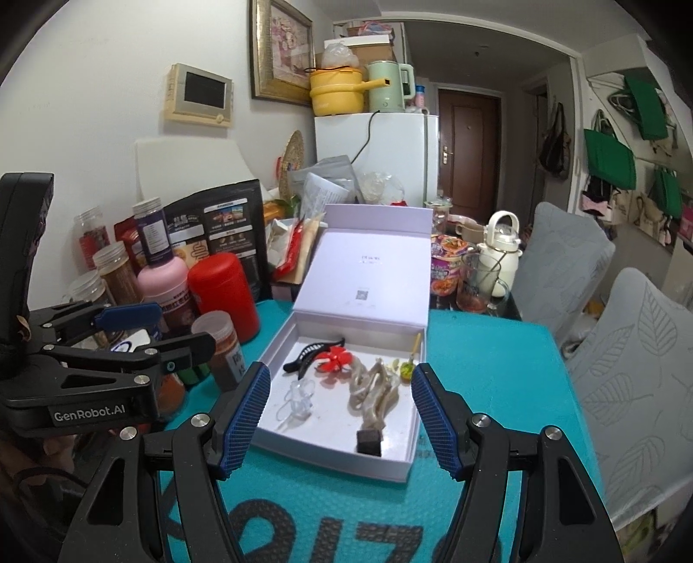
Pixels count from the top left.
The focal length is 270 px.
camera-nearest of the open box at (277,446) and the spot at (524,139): the open box at (277,446)
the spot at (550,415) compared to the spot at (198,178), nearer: the spot at (550,415)
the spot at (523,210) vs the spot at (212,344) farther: the spot at (523,210)
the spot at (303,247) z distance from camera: 21.1 inches
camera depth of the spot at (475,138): 114.8 inches
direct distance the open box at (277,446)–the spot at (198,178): 23.5 inches
